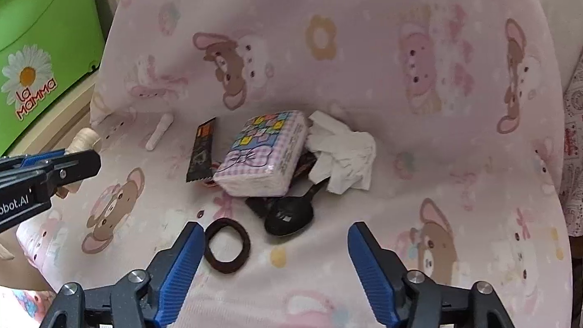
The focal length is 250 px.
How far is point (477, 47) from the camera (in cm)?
12.8
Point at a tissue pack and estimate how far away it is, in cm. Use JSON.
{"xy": [259, 163], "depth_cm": 16.8}
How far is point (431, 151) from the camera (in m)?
0.19
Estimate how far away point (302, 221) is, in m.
0.17
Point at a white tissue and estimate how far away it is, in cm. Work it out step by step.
Pixel: (344, 152)
Edges: (307, 148), (373, 160)
Span in the image = √((373 − 307)² + (160 − 148)²) = 67 px
Actual span ≈ 5.3 cm
Distance = focal length × actual span ÷ span in the image = 250 × 5.3 ÷ 67 = 19.8 cm
